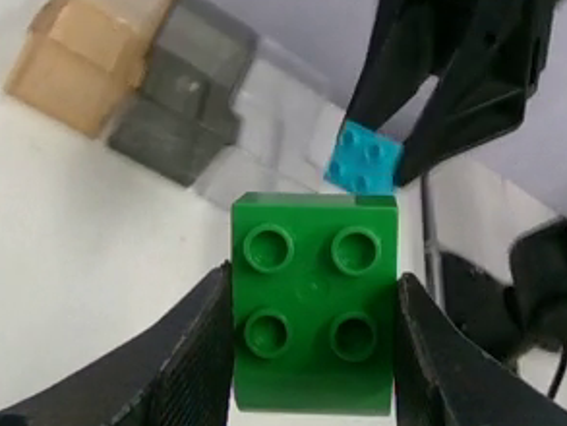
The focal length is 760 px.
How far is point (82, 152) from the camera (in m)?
0.553
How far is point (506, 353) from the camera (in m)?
0.684
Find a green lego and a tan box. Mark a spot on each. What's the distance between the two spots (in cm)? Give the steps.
Green lego: pixel (314, 258), depth ≈ 14.4 cm
Tan box: pixel (72, 76), depth ≈ 52.7 cm
Offset across the image ≈ 20.7 cm
Depth offset = 52.7 - 14.4 = 38.3 cm
Straight-line distance = √(offset across the image² + depth offset²) = √(20.7² + 38.3²) = 43.5 cm
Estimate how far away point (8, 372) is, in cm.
42.2
